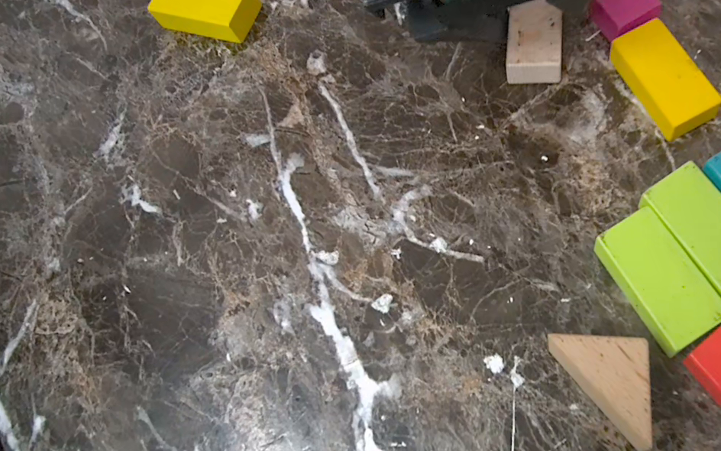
- Of pixel 374,211 and pixel 642,319, which one is farther from the camera?
A) pixel 642,319
B) pixel 374,211
- B
- Tell me which of pixel 160,108 and the bare wooden block at 534,41 is more distant from the lens.
A) the bare wooden block at 534,41
B) pixel 160,108
- B
- I need to know: is the counter at 242,309 nearer the camera than pixel 660,272 is?
A) No
B) Yes
- A
- I need to know which of pixel 528,70 and pixel 646,257 is farther from the camera.
A) pixel 646,257
B) pixel 528,70
- B
- Please determine how far apart the bare wooden block at 534,41 and pixel 642,319 are.
A) 4.2 inches
B) 2.9 inches
C) 5.9 inches
- C
- Not the pixel distance, the real one: how far is pixel 374,211 from the counter at 242,309?
A) 3.2 inches
B) 4.6 inches
- A
- How far off is pixel 189,427 from whoever took this picture?
A) 10.6 inches
B) 21.9 inches
C) 45.3 inches
D) 5.1 inches
- A
